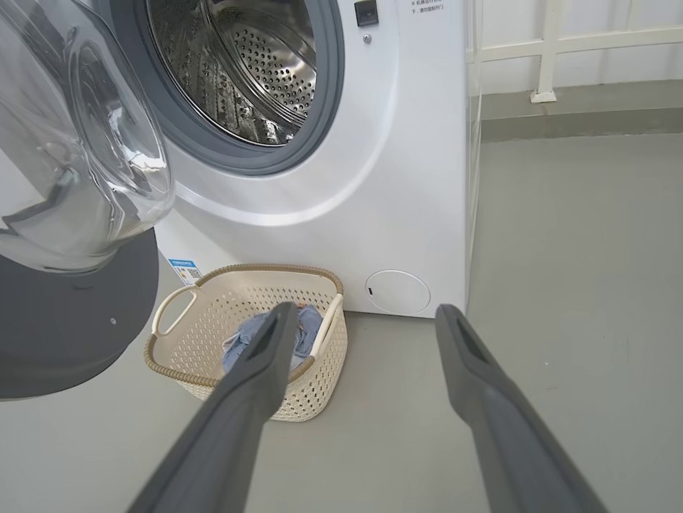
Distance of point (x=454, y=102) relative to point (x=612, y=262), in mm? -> Roughly 474 mm.
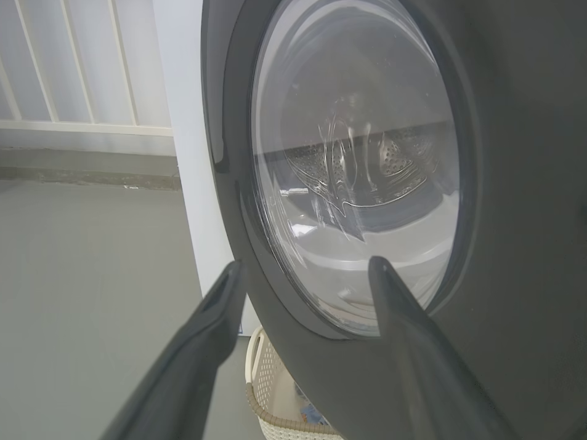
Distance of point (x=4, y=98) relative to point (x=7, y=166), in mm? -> Roughly 275 mm.
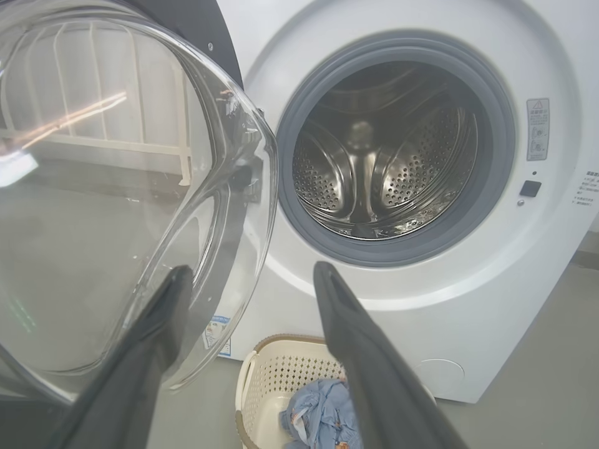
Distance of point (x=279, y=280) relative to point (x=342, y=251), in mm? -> Roughly 118 mm.
